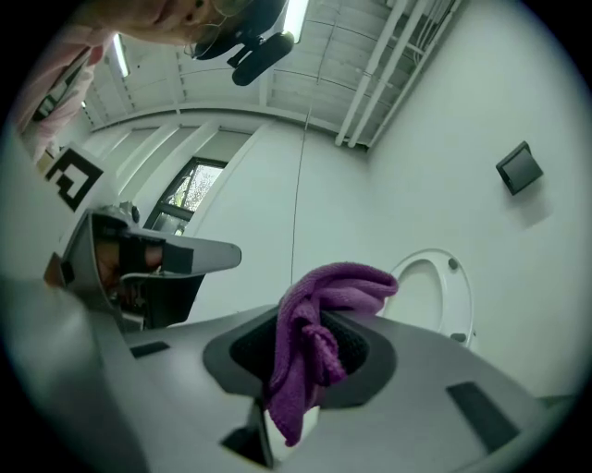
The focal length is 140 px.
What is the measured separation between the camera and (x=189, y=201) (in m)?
1.29

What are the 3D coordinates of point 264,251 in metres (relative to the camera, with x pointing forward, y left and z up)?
(0.972, 0.265, -0.120)

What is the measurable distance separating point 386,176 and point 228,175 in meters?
1.56

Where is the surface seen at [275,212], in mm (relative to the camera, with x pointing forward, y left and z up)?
(1118, 213, 180)

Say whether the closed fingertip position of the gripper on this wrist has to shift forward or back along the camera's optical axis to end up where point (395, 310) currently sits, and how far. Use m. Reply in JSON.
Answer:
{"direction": "forward", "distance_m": 0.296}

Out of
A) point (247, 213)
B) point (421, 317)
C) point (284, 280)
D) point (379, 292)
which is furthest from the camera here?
point (247, 213)

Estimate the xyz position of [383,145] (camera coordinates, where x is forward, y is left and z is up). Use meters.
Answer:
(1.399, -1.008, 1.103)

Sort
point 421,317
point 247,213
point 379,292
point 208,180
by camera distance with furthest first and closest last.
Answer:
point 208,180 → point 247,213 → point 421,317 → point 379,292

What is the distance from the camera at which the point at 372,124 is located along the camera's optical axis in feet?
5.25

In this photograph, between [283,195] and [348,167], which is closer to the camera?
[283,195]

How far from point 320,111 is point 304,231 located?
6.119 feet

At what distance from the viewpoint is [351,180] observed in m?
1.49

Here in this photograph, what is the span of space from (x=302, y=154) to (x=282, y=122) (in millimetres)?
877

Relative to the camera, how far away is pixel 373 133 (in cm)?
171.3

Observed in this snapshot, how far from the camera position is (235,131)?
1779mm

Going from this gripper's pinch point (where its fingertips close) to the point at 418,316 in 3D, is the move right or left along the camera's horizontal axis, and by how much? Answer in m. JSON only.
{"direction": "right", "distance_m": 0.354}

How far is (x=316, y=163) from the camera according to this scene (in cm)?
148.3

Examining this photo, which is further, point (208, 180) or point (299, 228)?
point (208, 180)

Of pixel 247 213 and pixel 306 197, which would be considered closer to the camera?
pixel 247 213

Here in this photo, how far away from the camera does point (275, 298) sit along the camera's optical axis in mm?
859

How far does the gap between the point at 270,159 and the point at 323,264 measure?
1206mm

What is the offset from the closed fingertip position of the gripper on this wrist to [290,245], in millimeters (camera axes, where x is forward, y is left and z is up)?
(924, 70, -24)

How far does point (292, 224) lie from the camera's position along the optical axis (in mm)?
1106

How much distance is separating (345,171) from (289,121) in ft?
4.16

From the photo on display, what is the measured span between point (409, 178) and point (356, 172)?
0.78m

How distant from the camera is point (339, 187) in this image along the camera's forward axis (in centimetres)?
139.1

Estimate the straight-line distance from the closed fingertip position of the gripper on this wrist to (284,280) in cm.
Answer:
85.8
